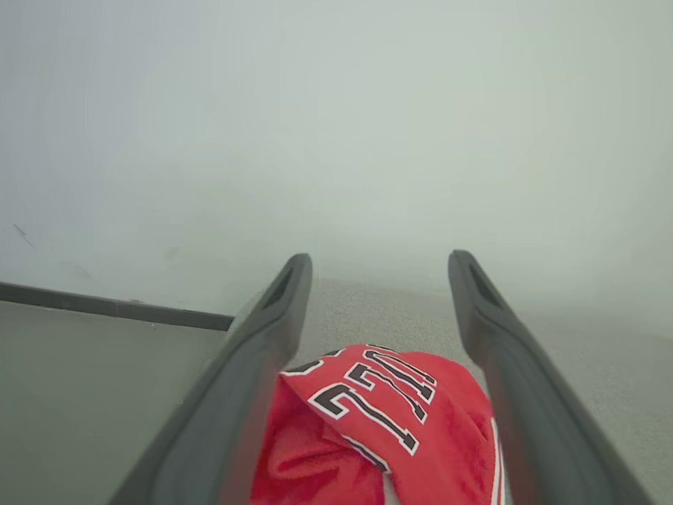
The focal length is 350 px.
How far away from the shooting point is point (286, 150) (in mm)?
632

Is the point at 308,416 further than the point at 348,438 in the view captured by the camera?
Yes

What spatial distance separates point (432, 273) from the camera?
0.780m

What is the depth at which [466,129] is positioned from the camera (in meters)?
0.605

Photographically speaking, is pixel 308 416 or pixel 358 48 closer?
pixel 308 416

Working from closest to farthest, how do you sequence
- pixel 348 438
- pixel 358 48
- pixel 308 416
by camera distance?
1. pixel 348 438
2. pixel 308 416
3. pixel 358 48

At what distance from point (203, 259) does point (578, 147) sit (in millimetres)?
765

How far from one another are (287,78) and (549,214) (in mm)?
566

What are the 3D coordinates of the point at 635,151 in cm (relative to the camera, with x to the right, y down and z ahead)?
(56.4, -19.2, 61.4)

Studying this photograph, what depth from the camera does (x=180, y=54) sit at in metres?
0.554

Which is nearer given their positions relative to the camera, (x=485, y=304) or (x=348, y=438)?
(x=485, y=304)

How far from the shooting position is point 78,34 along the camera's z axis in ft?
1.767

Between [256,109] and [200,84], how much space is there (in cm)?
9.0

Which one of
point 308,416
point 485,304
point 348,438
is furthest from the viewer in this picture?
point 308,416

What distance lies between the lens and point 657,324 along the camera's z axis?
2.900 ft

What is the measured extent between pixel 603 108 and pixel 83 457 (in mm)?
1066

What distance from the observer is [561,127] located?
23.50 inches

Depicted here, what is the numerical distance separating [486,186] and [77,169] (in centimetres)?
74.6

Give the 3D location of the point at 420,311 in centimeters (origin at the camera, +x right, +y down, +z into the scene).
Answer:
(12.4, 8.6, 49.9)

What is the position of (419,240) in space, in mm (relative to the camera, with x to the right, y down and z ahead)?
(178, -25, 733)

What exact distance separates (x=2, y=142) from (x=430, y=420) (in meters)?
0.798

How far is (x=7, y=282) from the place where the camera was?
30.17 inches

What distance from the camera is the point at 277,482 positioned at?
7.88 inches
